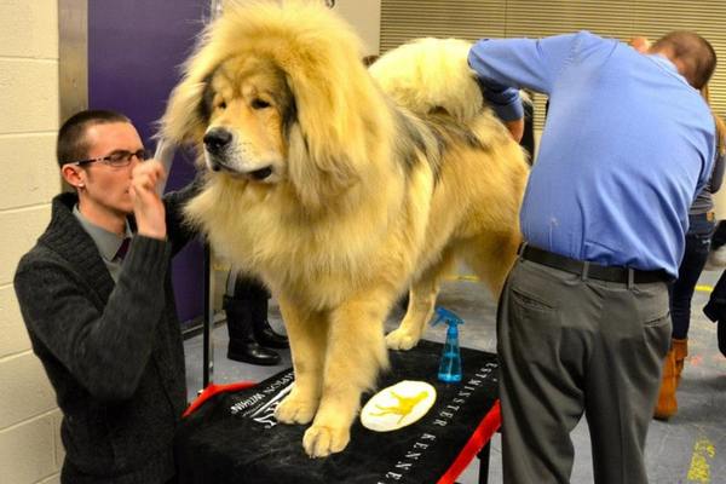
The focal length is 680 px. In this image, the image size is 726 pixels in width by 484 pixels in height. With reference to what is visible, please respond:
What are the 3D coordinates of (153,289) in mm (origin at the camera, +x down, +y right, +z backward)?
(104, -458, -1487)

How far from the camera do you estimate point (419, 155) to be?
200 cm

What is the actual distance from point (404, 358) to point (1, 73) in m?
1.62

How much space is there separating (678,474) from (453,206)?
5.40 ft

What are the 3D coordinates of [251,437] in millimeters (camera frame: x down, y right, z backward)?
(518, -296, -1807)

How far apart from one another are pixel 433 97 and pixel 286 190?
758 mm

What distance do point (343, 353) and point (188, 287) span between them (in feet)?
8.44

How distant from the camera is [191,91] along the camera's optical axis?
5.68ft

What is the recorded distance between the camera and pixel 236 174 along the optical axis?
5.37ft

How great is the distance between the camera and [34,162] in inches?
83.5

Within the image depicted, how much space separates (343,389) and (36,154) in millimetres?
1215

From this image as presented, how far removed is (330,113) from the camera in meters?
1.60

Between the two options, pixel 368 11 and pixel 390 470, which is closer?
pixel 390 470

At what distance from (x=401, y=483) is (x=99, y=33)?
2.40m

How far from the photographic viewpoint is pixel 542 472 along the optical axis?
1.73 meters

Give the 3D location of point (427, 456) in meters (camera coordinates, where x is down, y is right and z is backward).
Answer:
(0.55, 0.17, -1.75)

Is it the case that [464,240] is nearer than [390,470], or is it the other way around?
[390,470]

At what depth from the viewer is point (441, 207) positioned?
7.11 ft

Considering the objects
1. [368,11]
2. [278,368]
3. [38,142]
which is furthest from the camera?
[368,11]

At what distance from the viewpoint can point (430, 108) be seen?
7.45ft

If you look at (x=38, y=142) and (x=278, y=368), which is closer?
(x=38, y=142)

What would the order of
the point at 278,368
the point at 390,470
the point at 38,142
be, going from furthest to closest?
the point at 278,368 > the point at 38,142 > the point at 390,470

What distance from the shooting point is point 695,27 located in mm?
6973
